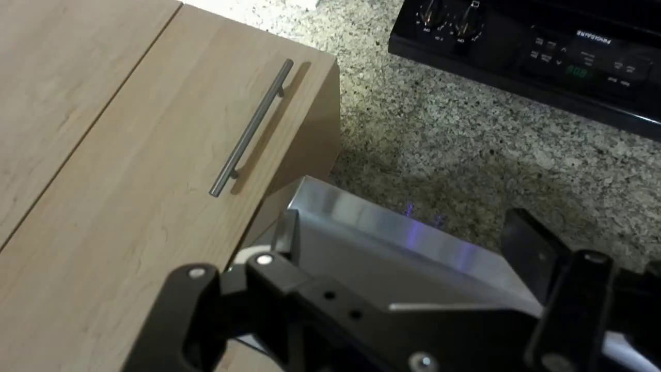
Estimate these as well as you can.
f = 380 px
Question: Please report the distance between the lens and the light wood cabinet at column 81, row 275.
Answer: Depth: 43.9 cm.

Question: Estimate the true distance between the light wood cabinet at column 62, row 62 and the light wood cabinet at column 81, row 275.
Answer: approx 30.9 cm

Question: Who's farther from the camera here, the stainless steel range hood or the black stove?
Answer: The black stove is further away.

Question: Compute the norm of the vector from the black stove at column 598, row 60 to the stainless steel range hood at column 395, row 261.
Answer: Around 75.6 cm, point to point.

